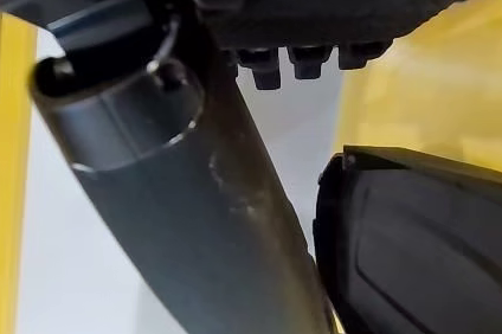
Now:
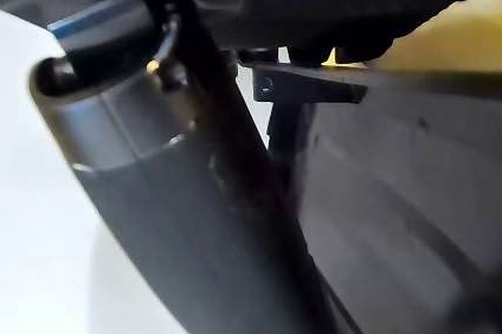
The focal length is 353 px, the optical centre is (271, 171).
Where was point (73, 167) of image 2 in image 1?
on the gripper
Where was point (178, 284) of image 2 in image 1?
on the gripper
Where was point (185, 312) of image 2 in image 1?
on the gripper
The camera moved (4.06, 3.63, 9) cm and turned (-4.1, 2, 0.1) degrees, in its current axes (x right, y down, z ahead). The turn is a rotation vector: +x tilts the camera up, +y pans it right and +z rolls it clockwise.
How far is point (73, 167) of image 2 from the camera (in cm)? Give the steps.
Match in image 1: it moves with the camera, so can't triangulate
Depth ≈ 5.9 cm
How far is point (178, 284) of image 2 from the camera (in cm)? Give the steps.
Match in image 1: it moves with the camera, so can't triangulate
Depth ≈ 6.9 cm
